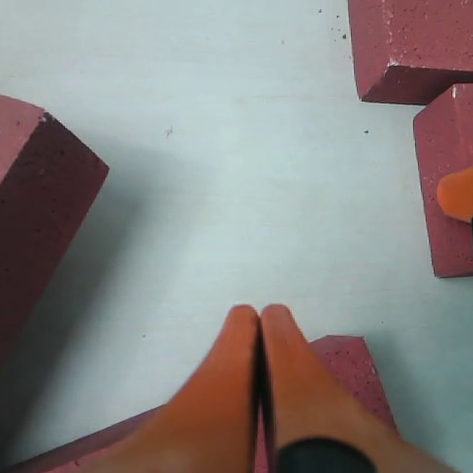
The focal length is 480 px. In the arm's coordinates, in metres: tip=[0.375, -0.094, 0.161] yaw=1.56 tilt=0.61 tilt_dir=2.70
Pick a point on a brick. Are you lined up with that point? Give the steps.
Brick: at (416, 48)
Spot straight below the gripper: (173, 322)
Gap right in the picture ≈ 0.143 m
Gap up in the picture ≈ 0.171 m
Picture right, in the arm's axes = (cos(yaw), sin(yaw)) = (cos(1.56), sin(1.56)) = (0.011, 1.000)
Picture up, in the arm's axes = (-sin(yaw), cos(yaw)) = (-1.000, 0.011)
Move = gap right × picture right + gap up × picture up = 0.143 × (0.011, 1.000) + 0.171 × (-1.000, 0.011) = (-0.169, 0.145) m
Goal = tip + move = (0.375, -0.094) + (-0.169, 0.145) = (0.206, 0.051) m
Length of the move = √((-0.169)² + 0.145²) = 0.223 m
Lined up (within 0.02 m)? 0.223 ≥ 0.02, so no
